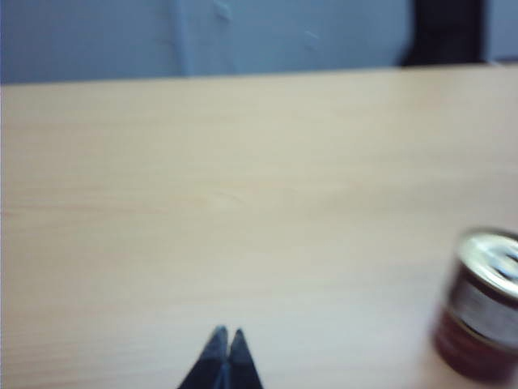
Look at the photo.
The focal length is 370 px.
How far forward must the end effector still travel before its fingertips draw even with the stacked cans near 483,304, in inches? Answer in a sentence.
Looking down the gripper's axis, the fingertips are behind the stacked cans near 483,304 by 3.3 in.

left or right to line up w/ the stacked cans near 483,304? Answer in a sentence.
Compared with the jaws, the stacked cans near 483,304 is off to the right.

